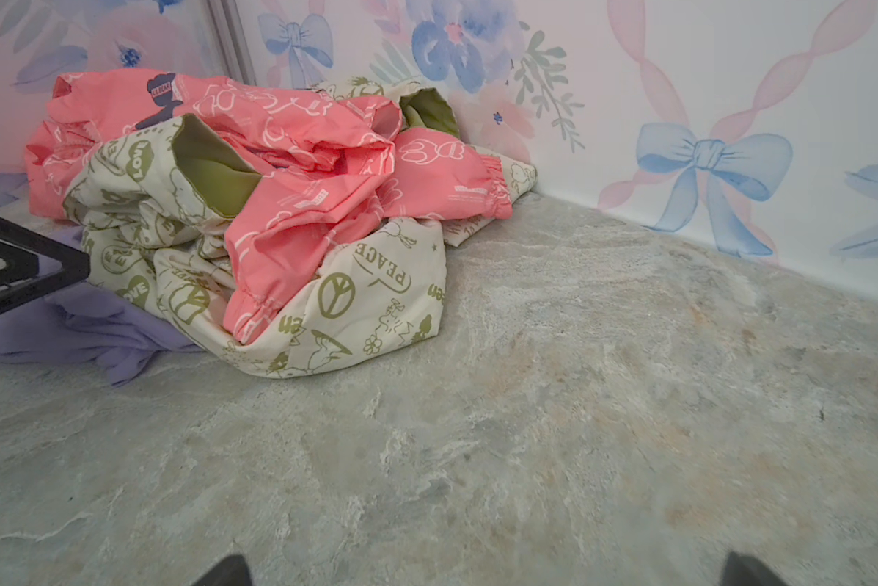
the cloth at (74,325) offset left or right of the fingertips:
0.308 metres to the left.
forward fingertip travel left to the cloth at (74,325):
0.264 metres.
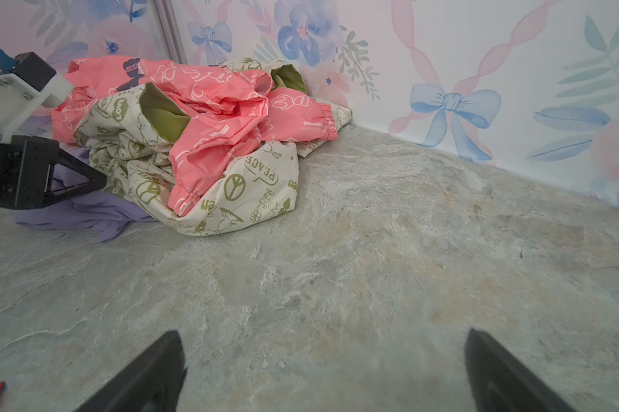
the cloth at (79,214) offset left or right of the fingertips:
0.309 metres to the left.
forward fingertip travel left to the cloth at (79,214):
0.259 metres.
